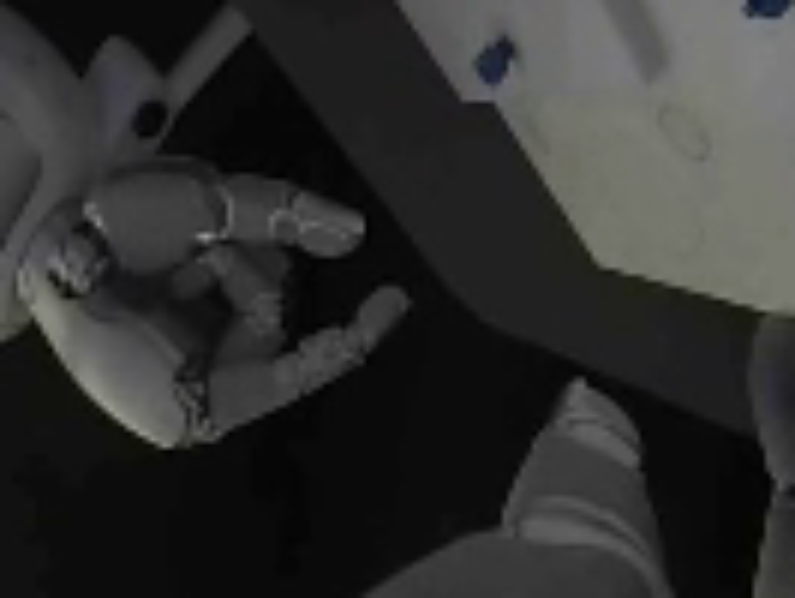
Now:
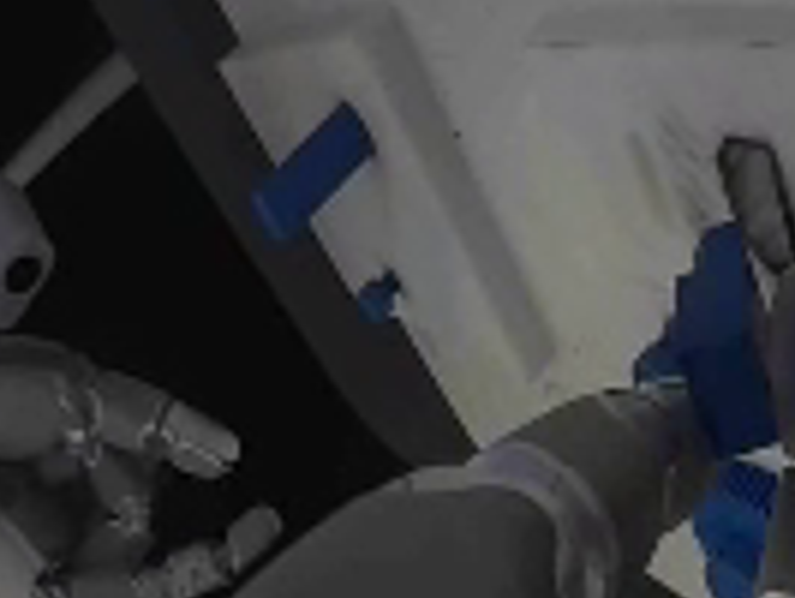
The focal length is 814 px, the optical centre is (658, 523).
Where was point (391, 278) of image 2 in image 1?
[503, 40]
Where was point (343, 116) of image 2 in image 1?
out of view
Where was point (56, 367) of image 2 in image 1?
[188, 174]
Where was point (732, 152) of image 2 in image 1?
out of view
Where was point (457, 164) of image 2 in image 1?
out of view
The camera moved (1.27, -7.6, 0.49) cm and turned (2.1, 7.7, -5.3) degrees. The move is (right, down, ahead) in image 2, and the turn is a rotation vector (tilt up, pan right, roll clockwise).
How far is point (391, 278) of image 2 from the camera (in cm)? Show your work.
Match in image 1: (503, 40)
Lens distortion: too large to triangulate
Depth ~ 28.8 cm
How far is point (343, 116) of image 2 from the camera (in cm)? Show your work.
Match in image 1: out of view, so can't triangulate
Depth ~ 21.6 cm
